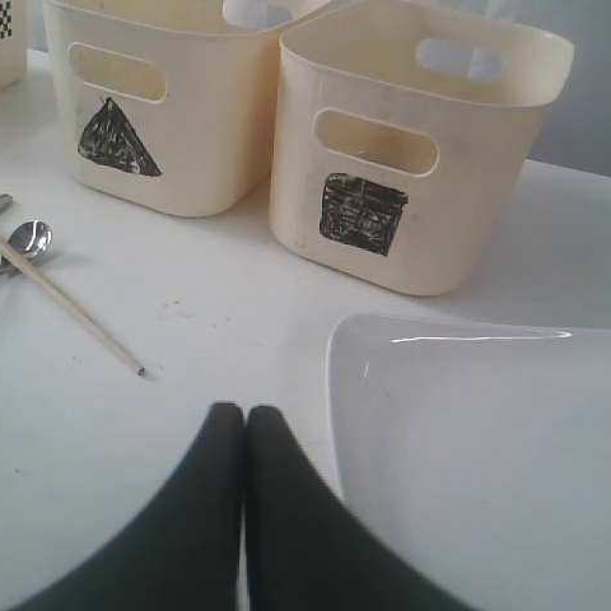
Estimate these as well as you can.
Measure the sideways offset of the plate at pixel (502, 434) from the jaws.
[A] right: 14.1 centimetres
[B] left: 14.1 centimetres
[A]

Quick check: fingertips to the plate at pixel (502, 434), along the approach axis, how far?
[A] 18.6 centimetres
[B] 2.4 centimetres
[C] 4.7 centimetres
[D] 9.4 centimetres
[A]

